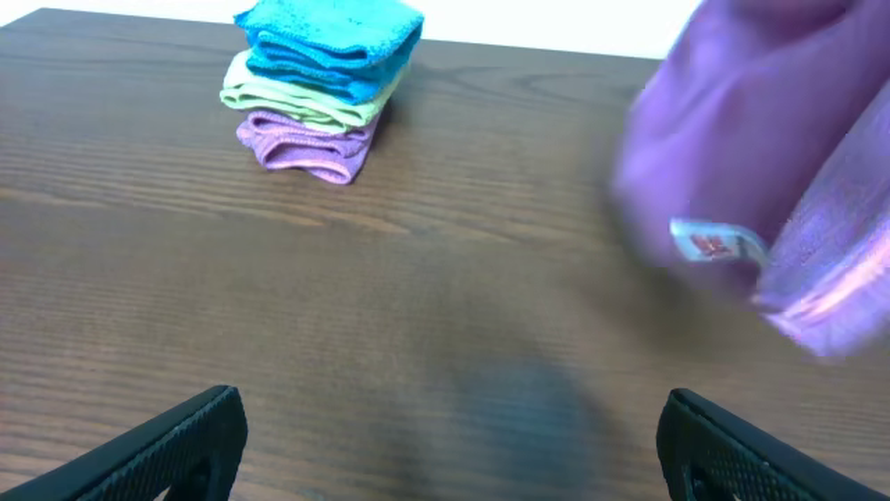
What's the remaining forward stroke to the purple cloth located at [292, 146]? Use inches. Roughly is fine. Format: JSON
=> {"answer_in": 11}
is the purple cloth located at [292, 146] more right than the gripper fingers
Format: JSON
=> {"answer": false}
